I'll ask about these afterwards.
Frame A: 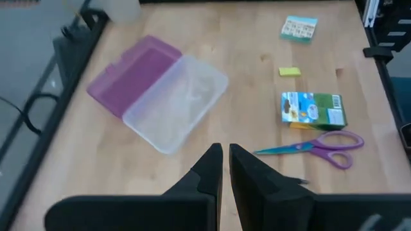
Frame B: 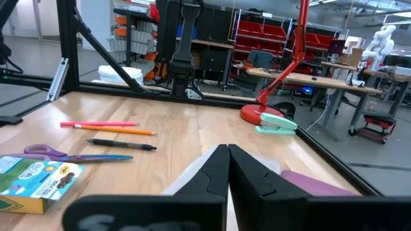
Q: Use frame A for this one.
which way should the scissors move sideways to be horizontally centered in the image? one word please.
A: left
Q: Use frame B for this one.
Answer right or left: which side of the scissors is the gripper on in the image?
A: right
